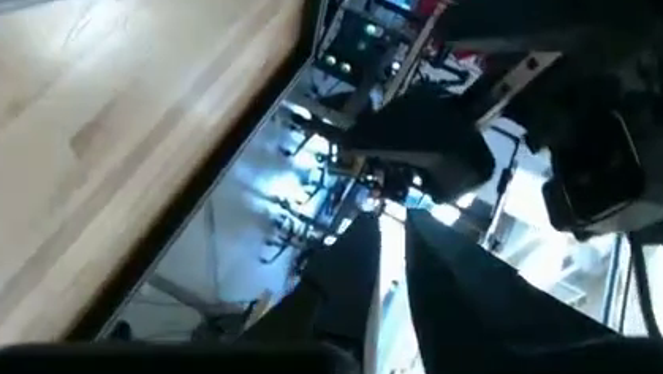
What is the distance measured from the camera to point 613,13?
7.47 inches

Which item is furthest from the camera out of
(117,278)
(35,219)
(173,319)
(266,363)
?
(173,319)

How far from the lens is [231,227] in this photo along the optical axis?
3.59 m

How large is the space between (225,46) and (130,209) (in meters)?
0.15

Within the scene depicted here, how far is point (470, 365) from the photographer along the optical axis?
0.06 metres

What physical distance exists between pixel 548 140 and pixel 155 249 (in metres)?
0.36

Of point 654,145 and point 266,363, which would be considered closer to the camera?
point 266,363

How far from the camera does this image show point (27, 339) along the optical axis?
37.9 centimetres

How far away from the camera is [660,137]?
241mm

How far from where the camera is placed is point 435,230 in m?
0.09

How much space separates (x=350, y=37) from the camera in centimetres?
330.2

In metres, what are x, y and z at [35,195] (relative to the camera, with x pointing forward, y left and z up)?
(0.297, 0.166, -0.004)

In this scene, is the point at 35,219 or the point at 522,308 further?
the point at 35,219

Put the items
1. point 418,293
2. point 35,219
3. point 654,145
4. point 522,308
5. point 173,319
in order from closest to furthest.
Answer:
1. point 522,308
2. point 418,293
3. point 654,145
4. point 35,219
5. point 173,319

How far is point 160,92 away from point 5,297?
15.9cm

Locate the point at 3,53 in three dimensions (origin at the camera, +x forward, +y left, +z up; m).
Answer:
(0.222, 0.141, 0.058)

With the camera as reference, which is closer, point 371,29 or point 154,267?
point 154,267

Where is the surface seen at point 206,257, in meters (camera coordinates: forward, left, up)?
(3.358, 0.791, -0.443)

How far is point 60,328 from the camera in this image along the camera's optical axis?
0.42 m

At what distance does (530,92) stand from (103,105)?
0.803 feet

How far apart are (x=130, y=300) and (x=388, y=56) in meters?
3.05

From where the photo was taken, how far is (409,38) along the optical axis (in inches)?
131.40

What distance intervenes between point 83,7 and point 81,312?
0.28 m
